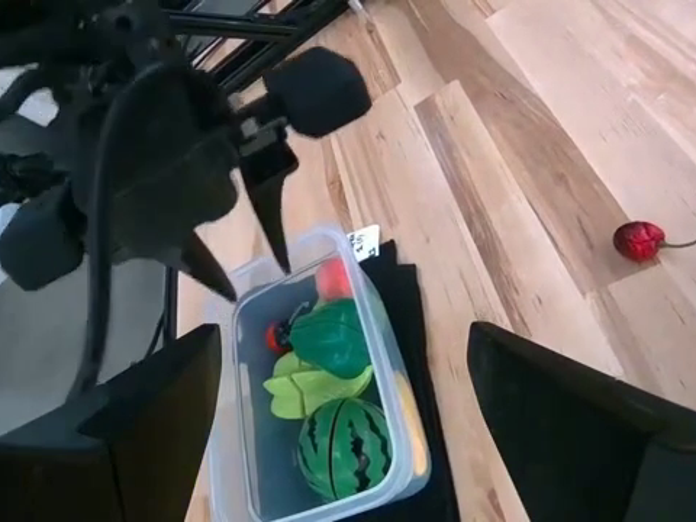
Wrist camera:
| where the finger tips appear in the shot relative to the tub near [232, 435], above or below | above |
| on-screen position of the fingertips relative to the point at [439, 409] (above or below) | above |
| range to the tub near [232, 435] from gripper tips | 23.6 cm |
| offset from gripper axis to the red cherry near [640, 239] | right: 17.2 cm; down: 2.3 cm |
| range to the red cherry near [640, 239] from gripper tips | 23.0 cm |
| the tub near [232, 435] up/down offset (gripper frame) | down: 16.4 cm |
